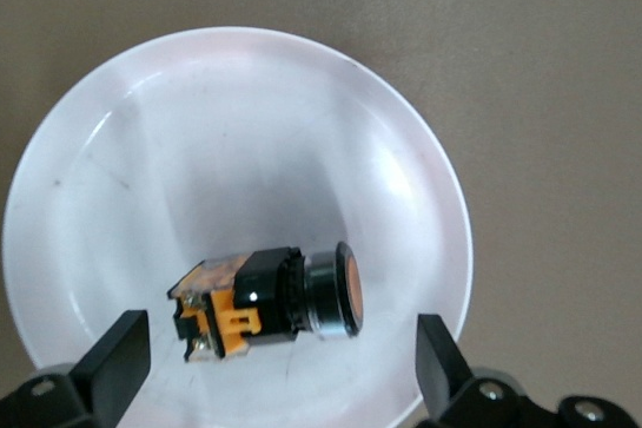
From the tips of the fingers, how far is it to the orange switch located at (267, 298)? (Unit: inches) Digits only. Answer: 0.5
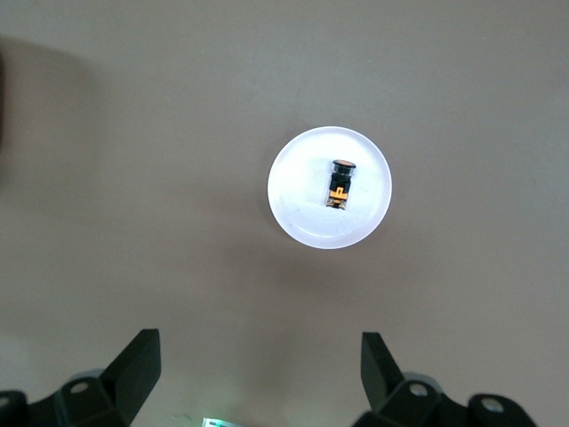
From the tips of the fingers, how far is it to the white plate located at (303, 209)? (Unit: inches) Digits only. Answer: 15.1
